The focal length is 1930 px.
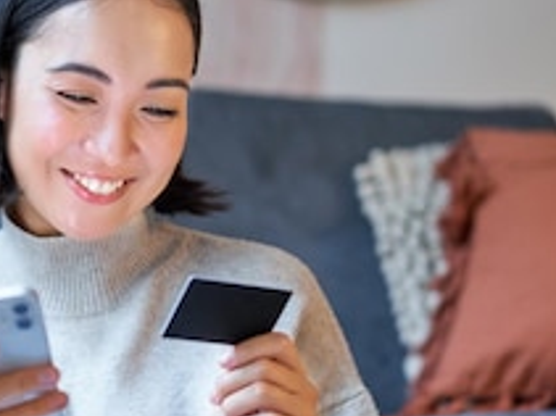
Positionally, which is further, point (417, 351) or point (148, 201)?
point (417, 351)

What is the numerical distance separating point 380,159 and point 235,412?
3.84 ft

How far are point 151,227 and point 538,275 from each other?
0.87 m

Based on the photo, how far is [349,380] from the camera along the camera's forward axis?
1433mm

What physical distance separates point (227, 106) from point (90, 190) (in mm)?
1055

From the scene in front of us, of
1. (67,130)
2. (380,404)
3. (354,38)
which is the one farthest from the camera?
(354,38)

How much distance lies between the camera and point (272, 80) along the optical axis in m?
2.71

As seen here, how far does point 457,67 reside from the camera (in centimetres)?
285

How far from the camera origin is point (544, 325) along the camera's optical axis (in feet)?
7.19

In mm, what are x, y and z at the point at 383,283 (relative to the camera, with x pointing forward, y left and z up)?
(2360, -127, -91)

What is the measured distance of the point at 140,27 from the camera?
52.5 inches

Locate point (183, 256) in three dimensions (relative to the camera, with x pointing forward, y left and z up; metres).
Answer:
(1.46, 0.07, -0.04)

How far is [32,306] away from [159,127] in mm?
300

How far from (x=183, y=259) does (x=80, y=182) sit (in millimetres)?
139

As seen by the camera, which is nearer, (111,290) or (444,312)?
(111,290)

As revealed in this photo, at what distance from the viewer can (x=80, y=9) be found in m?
1.34

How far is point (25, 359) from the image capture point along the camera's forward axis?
1.12 metres

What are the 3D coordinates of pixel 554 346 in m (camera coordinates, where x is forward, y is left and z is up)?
(2.17, -0.31, -0.15)

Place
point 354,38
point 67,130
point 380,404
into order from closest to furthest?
point 67,130, point 380,404, point 354,38

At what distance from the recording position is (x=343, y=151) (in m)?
2.44

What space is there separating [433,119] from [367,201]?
0.22m

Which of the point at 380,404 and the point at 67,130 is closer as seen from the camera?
the point at 67,130

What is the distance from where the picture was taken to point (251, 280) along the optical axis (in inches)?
56.8
